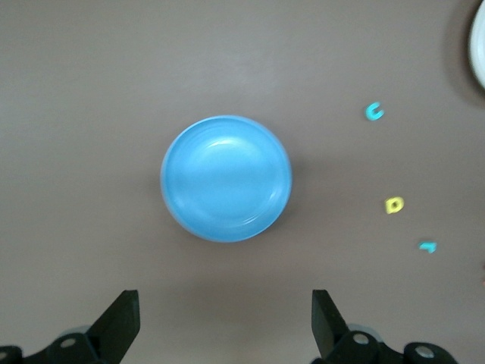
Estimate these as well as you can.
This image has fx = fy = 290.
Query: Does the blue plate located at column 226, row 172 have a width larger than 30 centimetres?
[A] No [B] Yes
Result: [A] No
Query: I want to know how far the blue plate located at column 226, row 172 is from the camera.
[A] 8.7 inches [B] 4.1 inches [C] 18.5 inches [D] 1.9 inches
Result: [C] 18.5 inches
